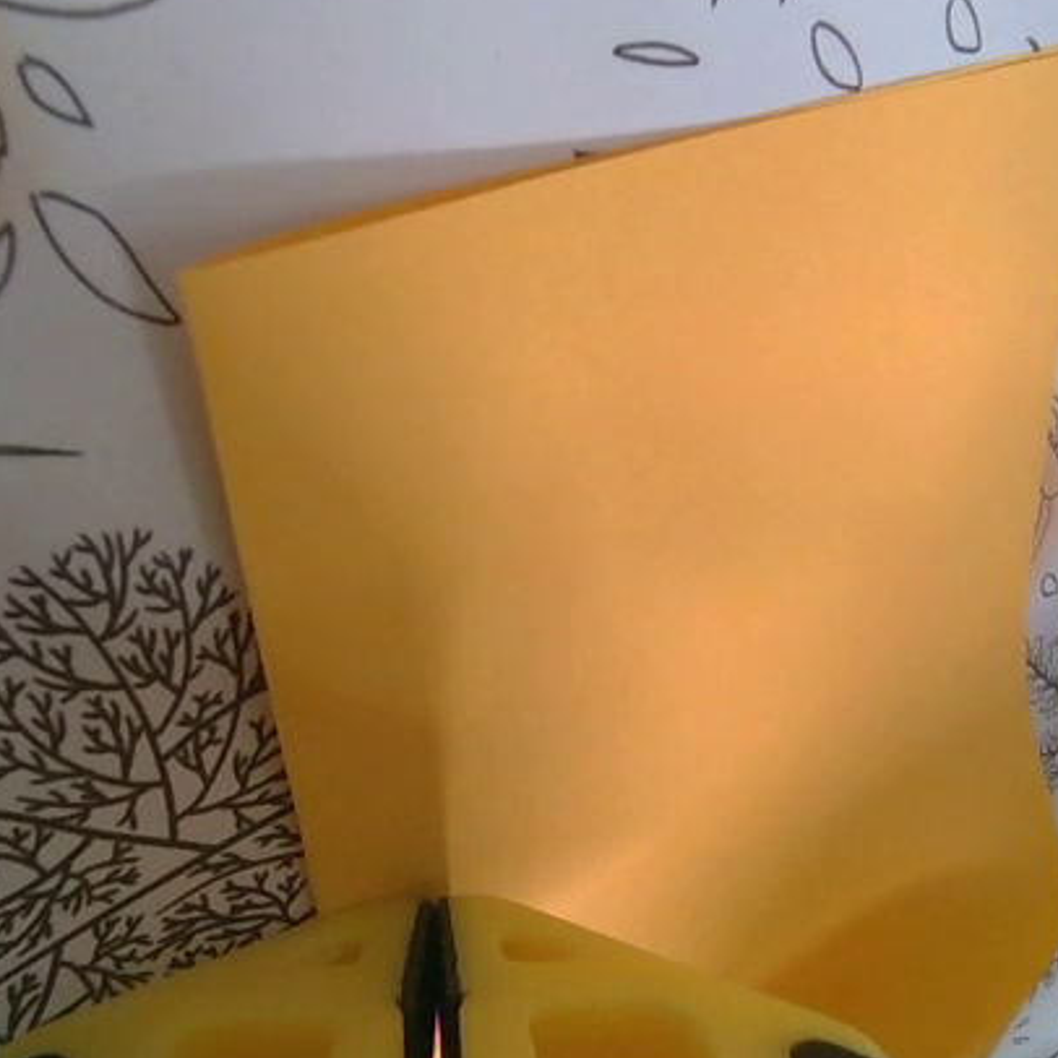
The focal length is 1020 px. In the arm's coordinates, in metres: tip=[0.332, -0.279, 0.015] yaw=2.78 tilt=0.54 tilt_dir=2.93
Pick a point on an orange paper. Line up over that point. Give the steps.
Orange paper: pixel (631, 459)
Going straight down, the gripper lands at: (430, 936)
Error right in the picture ≈ 0.019 m
Error up in the picture ≈ 0.043 m
Picture right, in the arm's axes = (cos(yaw), sin(yaw)) = (cos(2.78), sin(2.78)) = (-0.935, 0.354)
Picture up, in the arm's axes = (-sin(yaw), cos(yaw)) = (-0.354, -0.935)
Move = error right × picture right + error up × picture up = 0.019 × (-0.935, 0.354) + 0.043 × (-0.354, -0.935) = (-0.033, -0.033) m
Goal = tip + move = (0.332, -0.279) + (-0.033, -0.033) = (0.299, -0.312) m
Length of the move = √((-0.033)² + (-0.033)²) = 0.047 m
Already lined up (within 0.02 m)? 0.047 ≥ 0.02, so no
